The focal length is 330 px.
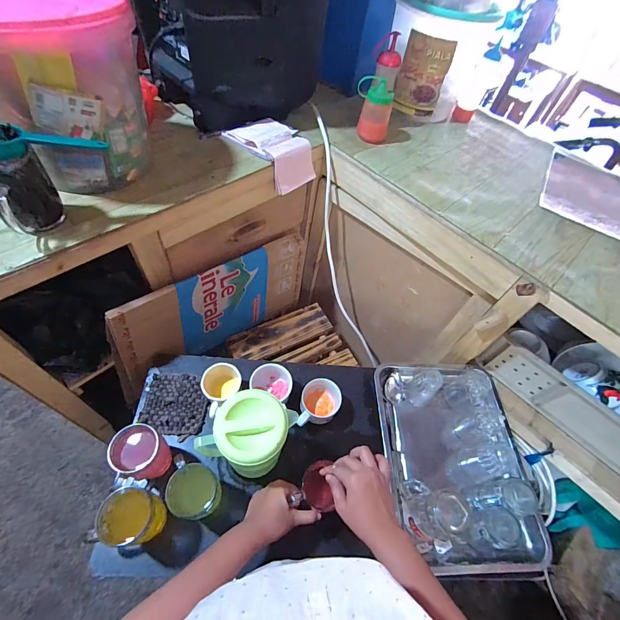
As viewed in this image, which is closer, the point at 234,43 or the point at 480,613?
the point at 234,43

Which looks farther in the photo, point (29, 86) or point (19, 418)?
point (19, 418)

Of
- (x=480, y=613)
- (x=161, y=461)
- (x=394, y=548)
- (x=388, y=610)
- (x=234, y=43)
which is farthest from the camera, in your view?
(x=480, y=613)

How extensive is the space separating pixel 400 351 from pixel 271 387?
0.468 m

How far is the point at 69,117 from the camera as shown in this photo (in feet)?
1.578

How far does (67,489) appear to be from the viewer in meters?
1.190

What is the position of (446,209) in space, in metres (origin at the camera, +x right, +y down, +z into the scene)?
(0.290, -0.214, 0.696)

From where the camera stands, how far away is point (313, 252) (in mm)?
1060

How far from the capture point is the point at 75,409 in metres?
0.749

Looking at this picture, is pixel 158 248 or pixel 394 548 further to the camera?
pixel 158 248

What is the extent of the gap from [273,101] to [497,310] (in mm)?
667

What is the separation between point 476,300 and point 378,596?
0.626 metres

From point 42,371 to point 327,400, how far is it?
57.3cm

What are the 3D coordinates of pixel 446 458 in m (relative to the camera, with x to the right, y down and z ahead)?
(0.309, 0.336, 0.741)

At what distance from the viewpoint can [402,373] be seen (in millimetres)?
809

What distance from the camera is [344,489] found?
0.479m

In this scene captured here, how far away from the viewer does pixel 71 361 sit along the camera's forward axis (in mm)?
668

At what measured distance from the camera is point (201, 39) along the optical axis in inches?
24.60

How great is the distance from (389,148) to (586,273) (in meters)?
0.499

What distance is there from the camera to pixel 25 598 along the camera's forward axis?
103.5cm

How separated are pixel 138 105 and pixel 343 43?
530 mm

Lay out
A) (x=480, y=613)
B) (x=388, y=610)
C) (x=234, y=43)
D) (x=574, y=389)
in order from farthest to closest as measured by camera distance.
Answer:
(x=480, y=613) > (x=574, y=389) > (x=234, y=43) > (x=388, y=610)

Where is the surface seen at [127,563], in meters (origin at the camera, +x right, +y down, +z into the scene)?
(-0.305, 0.423, 0.546)
